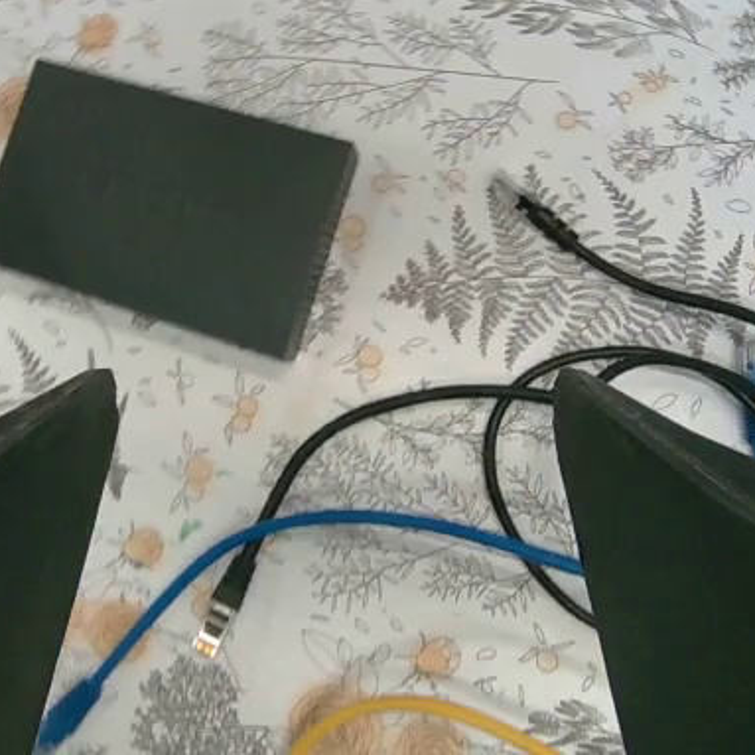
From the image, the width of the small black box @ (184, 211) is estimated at 10 centimetres.
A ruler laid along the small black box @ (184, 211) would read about 16 centimetres.
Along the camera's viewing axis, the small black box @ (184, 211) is 34 centimetres out.
